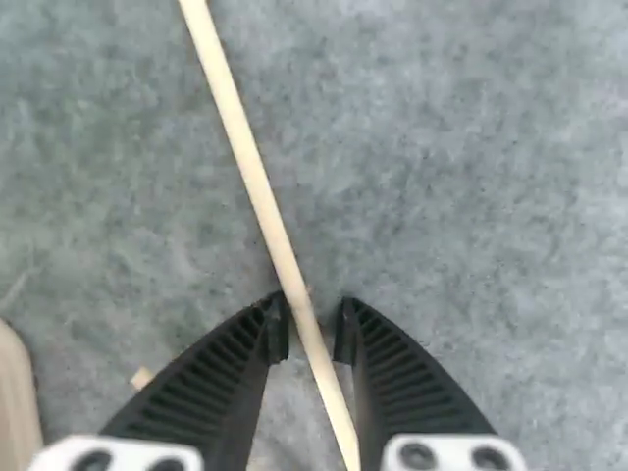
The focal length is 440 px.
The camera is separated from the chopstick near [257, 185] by 12.0 centimeters.
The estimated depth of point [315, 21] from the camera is 11.5 centimeters.
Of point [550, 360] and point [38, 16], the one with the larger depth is point [550, 360].
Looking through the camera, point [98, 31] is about 11.2 centimeters away.
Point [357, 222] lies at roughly 12.4 centimeters from the camera.
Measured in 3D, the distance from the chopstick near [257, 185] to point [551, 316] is 9.4 centimeters.
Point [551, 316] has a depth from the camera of 13.3 centimeters.
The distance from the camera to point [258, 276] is 12.6 centimeters.
